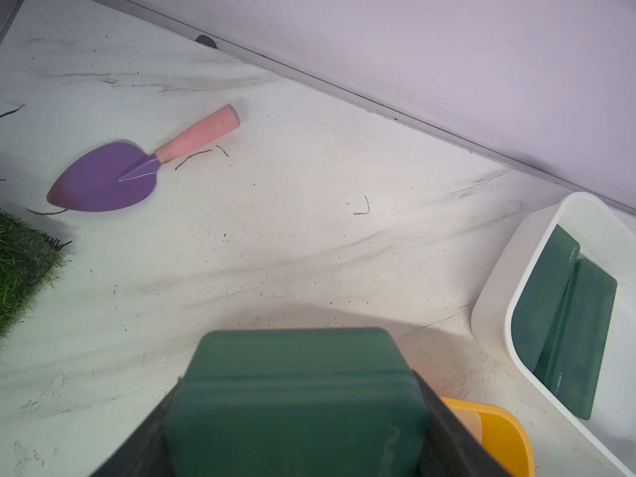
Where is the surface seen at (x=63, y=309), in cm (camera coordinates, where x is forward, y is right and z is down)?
(26.4, -26.5, 6.9)

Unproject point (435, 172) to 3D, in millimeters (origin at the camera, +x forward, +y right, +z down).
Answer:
(404, 171, -91)

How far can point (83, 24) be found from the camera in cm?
30.6

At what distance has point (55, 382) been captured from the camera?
0.254 metres

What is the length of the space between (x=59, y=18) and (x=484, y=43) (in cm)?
49.8

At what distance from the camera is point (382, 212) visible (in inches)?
14.69

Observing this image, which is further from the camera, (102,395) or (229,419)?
(102,395)

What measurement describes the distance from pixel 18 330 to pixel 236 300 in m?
0.214

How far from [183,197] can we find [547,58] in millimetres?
436

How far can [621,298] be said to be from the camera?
455mm

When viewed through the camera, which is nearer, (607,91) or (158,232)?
(158,232)

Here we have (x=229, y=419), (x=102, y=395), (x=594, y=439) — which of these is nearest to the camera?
(x=229, y=419)

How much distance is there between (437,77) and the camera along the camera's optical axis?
0.358m

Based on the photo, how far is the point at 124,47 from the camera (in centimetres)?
31.4

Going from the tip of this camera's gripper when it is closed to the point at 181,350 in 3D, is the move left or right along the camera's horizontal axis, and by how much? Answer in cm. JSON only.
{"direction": "left", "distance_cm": 14.5}

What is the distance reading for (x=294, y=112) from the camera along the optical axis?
360 millimetres

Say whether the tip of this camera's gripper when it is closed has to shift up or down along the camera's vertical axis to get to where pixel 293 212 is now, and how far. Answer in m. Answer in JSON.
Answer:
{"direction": "up", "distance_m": 0.081}

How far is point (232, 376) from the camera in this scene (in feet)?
0.231

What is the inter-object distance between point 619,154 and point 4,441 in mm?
810

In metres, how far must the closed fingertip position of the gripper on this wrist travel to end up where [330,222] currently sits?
0.266

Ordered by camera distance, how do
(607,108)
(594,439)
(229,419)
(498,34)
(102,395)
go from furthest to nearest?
1. (607,108)
2. (594,439)
3. (498,34)
4. (102,395)
5. (229,419)

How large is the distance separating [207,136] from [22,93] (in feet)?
0.691

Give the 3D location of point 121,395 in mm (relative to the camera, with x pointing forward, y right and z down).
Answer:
(267, -204, 152)

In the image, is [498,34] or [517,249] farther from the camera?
[517,249]

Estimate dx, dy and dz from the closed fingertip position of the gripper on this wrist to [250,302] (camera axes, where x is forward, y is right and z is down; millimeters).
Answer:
(217, -75, 21)

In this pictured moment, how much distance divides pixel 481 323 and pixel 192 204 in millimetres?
380

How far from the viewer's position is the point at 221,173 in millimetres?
324
